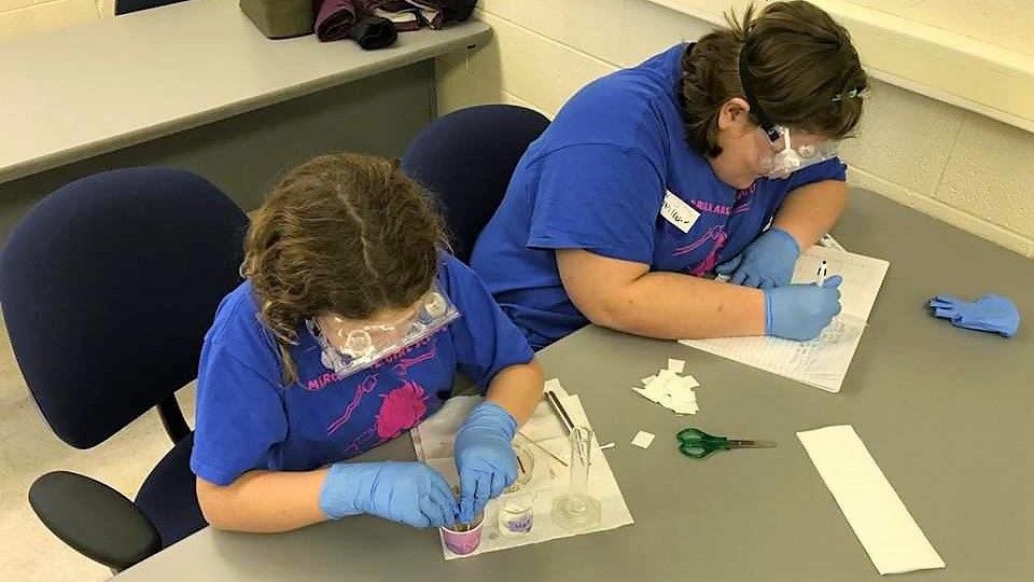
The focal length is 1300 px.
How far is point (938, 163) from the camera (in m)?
2.348
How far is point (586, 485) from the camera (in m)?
1.740
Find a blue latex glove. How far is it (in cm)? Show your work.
Position in the image: (389, 493)
Edge pixels: (323, 485), (455, 500)
Size in the image = sqrt((455 - 323)^2 + (500 - 485)^2) = 133 px
Physical size: about 16.5 cm
Depth = focal length * physical size / size in the image = 1300 * 16.5 / 133 = 161.3 cm
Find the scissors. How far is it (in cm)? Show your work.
Position in the image: (712, 443)
Edge pixels: (679, 442), (774, 445)
Size in the image = sqrt((774 - 679)^2 + (445 - 442)^2) = 95 px
Physical size: about 13.4 cm
Depth = focal length * physical size / size in the image = 1300 * 13.4 / 95 = 183.4 cm
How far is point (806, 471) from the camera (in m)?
1.784
